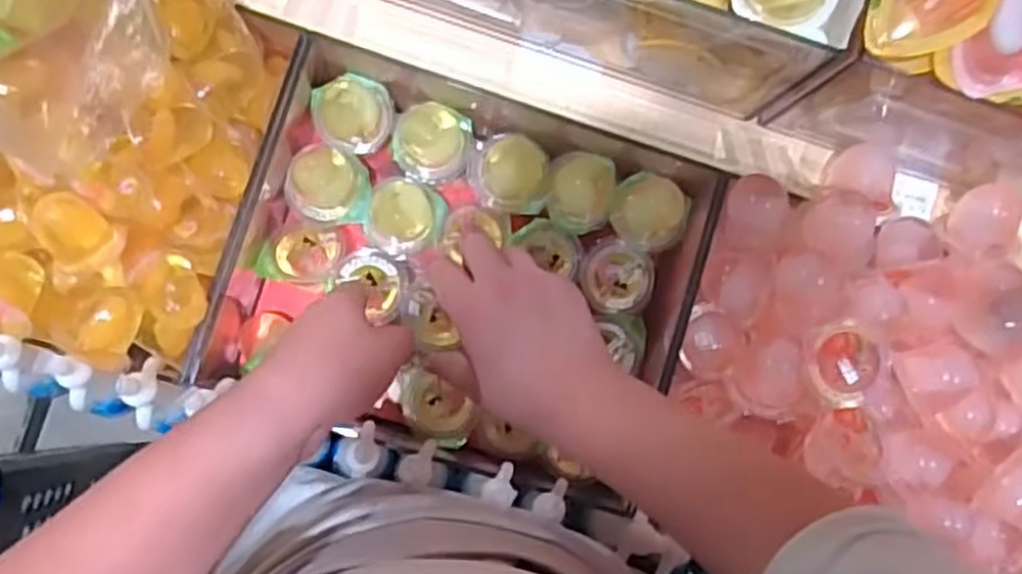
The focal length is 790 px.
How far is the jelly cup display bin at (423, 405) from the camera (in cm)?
58.0
